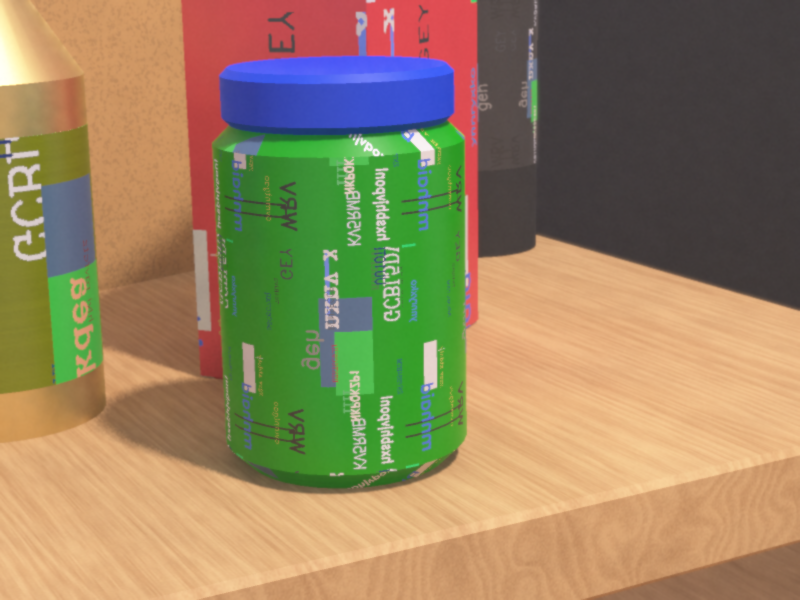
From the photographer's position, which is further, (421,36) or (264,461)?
(421,36)

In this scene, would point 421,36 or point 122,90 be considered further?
point 122,90

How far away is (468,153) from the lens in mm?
536

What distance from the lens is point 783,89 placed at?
9.851 ft

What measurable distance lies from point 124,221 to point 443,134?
273mm

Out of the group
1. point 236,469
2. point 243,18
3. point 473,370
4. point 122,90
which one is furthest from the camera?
point 122,90

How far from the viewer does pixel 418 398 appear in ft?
1.27

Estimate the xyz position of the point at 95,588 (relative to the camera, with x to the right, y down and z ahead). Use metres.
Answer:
(-0.069, 0.066, 0.335)

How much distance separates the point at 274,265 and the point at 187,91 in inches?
4.62

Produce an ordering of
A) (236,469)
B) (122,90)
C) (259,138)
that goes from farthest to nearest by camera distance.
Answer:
(122,90)
(236,469)
(259,138)

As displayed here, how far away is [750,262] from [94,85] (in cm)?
264.0

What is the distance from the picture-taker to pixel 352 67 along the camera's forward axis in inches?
15.15

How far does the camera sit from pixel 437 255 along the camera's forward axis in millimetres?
384

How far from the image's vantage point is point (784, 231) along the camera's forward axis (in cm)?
307.0

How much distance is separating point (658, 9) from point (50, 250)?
8.914ft

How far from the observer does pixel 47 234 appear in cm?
42.8

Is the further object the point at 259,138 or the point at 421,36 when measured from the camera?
the point at 421,36

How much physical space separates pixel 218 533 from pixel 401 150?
0.11 meters

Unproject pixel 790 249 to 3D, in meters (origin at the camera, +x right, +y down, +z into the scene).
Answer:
(0.816, -0.105, 3.077)

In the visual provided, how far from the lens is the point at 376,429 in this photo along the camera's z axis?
0.38 metres

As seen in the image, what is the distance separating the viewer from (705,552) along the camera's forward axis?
16.03 inches

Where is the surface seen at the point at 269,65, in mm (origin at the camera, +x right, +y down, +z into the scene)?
(-35, -63, 395)

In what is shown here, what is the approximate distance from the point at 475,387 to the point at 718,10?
8.719 ft
